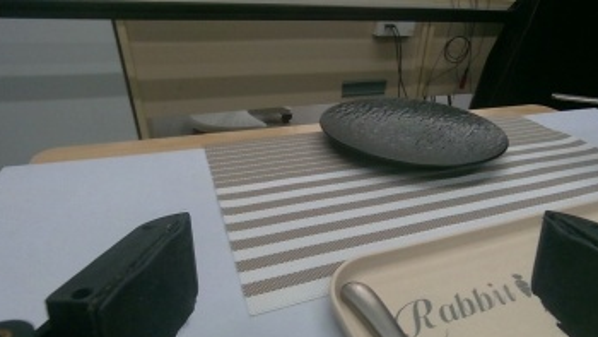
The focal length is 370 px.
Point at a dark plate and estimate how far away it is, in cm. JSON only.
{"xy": [412, 132], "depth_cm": 43.7}
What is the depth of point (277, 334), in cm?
19.6
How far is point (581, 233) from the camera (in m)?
0.079
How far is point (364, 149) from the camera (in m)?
0.363
